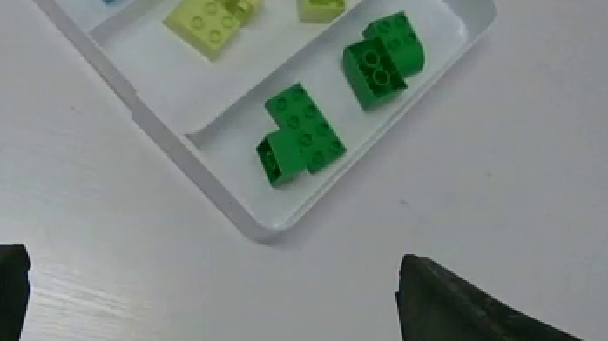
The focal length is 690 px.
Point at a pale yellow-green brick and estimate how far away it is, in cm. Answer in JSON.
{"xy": [199, 18], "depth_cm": 49.4}
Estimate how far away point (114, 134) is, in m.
0.484
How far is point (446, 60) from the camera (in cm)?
55.6
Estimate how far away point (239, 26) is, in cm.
51.3
